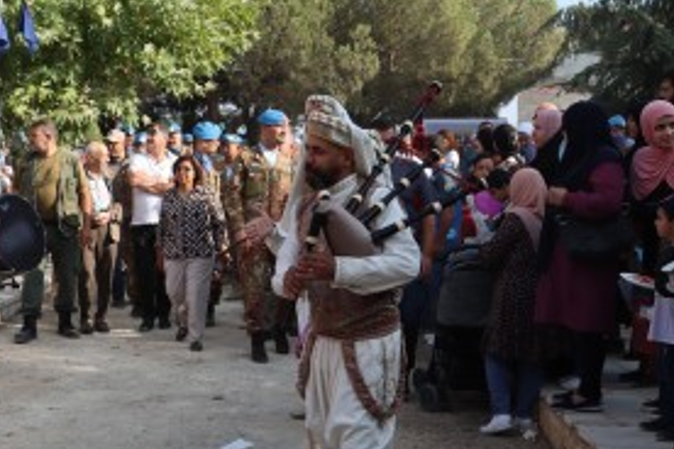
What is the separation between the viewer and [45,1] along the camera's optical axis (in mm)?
21100

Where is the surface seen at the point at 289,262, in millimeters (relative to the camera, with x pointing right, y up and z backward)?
(-208, -165, -5183)

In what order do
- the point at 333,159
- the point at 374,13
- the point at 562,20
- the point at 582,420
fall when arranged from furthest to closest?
1. the point at 374,13
2. the point at 562,20
3. the point at 582,420
4. the point at 333,159

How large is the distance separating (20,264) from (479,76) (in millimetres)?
42881

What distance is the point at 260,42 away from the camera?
41826 millimetres

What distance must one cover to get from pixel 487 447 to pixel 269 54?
3561 centimetres

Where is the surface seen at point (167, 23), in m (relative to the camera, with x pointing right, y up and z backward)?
(-3.23, 3.83, -22.62)

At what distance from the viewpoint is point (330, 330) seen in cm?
494

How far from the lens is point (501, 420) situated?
7.78 meters

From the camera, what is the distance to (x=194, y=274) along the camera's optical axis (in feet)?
37.0

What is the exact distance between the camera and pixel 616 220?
7289 mm

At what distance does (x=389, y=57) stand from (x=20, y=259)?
38965 millimetres

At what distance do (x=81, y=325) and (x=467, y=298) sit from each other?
531cm

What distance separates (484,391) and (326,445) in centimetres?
413

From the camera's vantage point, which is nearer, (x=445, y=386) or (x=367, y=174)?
(x=367, y=174)

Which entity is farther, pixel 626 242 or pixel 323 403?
pixel 626 242

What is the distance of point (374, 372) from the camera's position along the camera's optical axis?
487 centimetres

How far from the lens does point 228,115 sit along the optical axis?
39864 mm

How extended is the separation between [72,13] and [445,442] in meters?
16.0

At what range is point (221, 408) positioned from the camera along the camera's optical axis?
8.60m

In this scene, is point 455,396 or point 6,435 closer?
point 6,435

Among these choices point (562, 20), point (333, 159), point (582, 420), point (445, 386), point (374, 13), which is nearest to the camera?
point (333, 159)

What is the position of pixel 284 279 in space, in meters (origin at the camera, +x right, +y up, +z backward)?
(-0.21, -0.22, -4.81)
